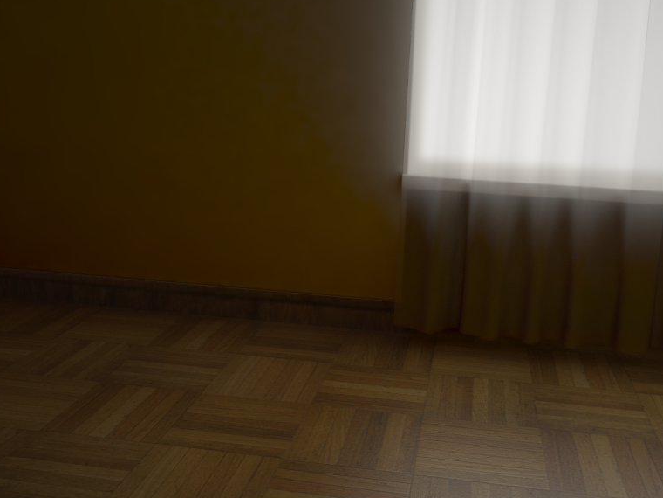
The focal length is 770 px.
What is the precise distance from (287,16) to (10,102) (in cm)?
93

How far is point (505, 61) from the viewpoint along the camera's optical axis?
6.62 feet

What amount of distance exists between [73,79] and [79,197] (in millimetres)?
366

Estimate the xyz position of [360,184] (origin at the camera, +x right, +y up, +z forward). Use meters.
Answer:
(0.09, 0.19, 2.26)

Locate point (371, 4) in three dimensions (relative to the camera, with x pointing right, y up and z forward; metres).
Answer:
(0.11, 0.70, 2.15)

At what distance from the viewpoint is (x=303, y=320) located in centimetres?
238

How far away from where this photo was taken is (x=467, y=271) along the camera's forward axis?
2173 mm

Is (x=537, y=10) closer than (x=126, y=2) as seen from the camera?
Yes

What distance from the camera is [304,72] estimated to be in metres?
2.22

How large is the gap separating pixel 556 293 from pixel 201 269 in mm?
1063

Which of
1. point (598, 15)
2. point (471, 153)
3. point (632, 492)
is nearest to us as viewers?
point (632, 492)

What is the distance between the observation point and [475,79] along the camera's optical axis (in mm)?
2091

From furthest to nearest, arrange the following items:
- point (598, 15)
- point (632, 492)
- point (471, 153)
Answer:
point (471, 153) > point (598, 15) > point (632, 492)

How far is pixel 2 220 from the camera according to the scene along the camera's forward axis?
251 cm

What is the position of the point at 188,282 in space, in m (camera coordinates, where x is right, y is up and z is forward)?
(-0.44, -0.10, 2.44)

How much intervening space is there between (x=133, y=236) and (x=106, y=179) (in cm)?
19

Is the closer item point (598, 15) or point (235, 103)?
point (598, 15)

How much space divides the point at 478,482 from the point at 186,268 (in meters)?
1.23

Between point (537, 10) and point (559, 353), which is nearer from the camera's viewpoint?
point (537, 10)

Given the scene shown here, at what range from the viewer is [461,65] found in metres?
2.05

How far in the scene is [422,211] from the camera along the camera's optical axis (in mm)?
2162

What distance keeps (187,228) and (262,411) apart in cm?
80

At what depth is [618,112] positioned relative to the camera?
201cm
